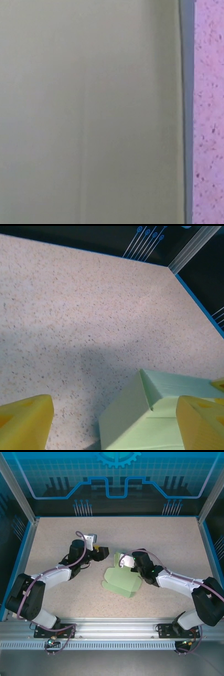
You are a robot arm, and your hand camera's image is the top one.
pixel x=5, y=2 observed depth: 5.9 inches
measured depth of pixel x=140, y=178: 4.7 inches
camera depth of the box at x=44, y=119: 5.5 inches
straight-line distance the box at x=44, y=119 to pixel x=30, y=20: 1.3 inches
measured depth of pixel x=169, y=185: 4.5 inches
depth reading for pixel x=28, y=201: 5.5 inches
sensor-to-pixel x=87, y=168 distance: 5.1 inches
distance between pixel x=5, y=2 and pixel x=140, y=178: 3.0 inches
